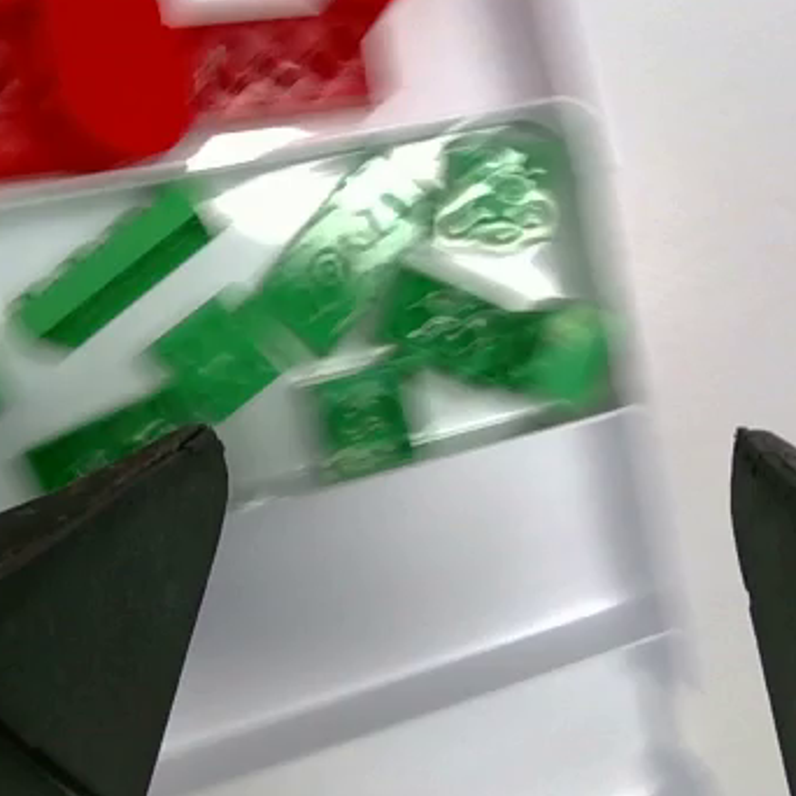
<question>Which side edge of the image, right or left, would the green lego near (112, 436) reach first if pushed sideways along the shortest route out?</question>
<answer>left</answer>
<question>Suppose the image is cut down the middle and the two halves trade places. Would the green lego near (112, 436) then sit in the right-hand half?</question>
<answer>yes</answer>
